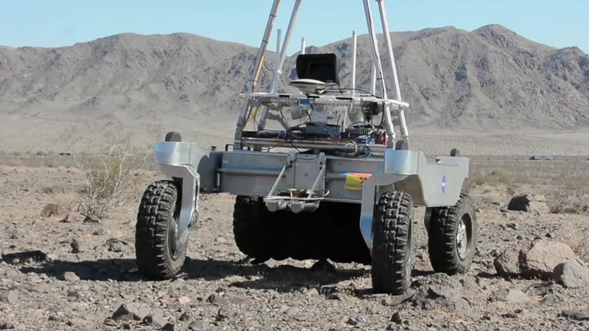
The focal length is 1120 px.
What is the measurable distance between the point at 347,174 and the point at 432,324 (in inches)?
85.6

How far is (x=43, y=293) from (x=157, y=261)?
1160 millimetres

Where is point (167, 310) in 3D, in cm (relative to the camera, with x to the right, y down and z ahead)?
(-104, 118, 914)

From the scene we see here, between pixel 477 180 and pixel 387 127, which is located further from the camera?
pixel 477 180

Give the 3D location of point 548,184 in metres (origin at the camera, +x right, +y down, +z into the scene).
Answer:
(9.05, 0.68, 39.74)

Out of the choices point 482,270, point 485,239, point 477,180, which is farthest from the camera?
point 477,180

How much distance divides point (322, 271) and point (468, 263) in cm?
161

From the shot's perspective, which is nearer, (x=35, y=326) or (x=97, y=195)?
(x=35, y=326)

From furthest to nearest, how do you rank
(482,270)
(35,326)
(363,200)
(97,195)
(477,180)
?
(477,180), (97,195), (482,270), (363,200), (35,326)

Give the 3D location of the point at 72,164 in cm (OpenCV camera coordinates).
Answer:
(-912, -6, 4629)

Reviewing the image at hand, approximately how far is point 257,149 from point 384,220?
7.14 ft

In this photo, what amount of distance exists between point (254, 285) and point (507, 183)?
93.5 feet

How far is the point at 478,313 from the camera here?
9427 millimetres

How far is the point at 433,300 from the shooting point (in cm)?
952

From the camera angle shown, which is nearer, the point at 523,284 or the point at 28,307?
the point at 28,307

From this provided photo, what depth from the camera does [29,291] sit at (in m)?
9.78

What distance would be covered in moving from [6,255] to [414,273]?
449cm

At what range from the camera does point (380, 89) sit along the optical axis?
1165 centimetres

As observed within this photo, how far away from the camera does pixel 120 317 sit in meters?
8.63

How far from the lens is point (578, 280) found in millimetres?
11140

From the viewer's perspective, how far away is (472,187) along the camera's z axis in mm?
34973

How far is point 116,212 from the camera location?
20.1m

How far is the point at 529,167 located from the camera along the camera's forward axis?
56.3 metres
